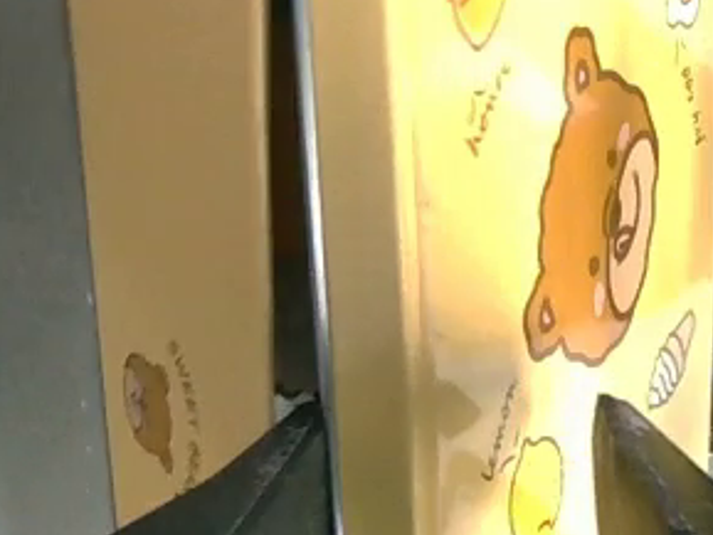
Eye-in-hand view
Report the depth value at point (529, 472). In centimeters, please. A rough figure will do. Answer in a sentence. Point (529, 472) is at a depth of 15 cm.
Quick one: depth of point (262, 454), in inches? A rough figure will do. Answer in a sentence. Looking through the camera, point (262, 454) is about 5 in away.
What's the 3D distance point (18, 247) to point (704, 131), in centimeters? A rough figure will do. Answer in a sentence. The Euclidean distance from point (18, 247) to point (704, 131) measures 13 cm.
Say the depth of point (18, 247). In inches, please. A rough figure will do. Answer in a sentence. The distance between the lens and point (18, 247) is 6 in.
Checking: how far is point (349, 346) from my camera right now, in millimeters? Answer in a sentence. From the viewpoint of this photo, point (349, 346) is 128 mm away.
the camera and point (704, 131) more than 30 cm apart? No.
